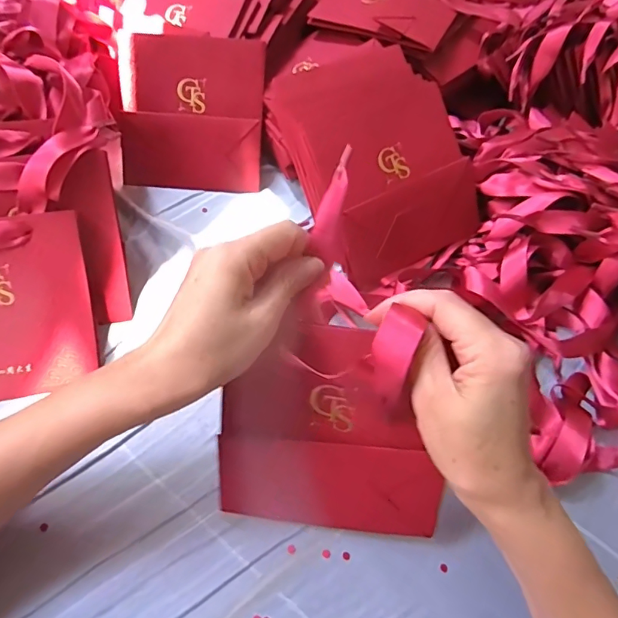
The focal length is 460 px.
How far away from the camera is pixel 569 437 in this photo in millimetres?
344

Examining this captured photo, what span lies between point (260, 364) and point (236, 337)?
2.20 inches

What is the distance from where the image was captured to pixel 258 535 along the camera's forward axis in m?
0.31

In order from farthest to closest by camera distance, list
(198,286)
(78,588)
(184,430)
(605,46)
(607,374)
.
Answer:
(605,46), (607,374), (184,430), (78,588), (198,286)

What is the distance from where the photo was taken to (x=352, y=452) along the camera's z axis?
280 millimetres

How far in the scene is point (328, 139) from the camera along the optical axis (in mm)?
398

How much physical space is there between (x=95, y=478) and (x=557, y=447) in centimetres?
32.8

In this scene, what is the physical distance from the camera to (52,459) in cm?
22.2

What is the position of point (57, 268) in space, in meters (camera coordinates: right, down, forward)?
(-0.197, -0.032, 0.345)

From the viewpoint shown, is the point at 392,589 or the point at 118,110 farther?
the point at 118,110

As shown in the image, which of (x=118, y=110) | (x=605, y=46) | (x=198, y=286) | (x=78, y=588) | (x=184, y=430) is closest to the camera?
(x=198, y=286)

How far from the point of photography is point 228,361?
22.7 cm

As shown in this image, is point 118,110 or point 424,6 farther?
point 424,6

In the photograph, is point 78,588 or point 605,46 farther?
point 605,46

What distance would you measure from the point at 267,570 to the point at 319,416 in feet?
0.37

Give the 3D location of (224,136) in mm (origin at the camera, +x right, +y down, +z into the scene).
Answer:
(-85, -171, 457)

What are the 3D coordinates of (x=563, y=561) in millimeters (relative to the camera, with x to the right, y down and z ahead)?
(119, 120, 227)

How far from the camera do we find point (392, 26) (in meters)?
0.49

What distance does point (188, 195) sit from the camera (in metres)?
0.47

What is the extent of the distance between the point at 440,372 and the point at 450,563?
0.16m

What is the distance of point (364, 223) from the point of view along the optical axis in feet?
1.32

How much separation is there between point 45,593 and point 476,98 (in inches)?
24.10

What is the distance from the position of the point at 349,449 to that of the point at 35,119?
13.68 inches
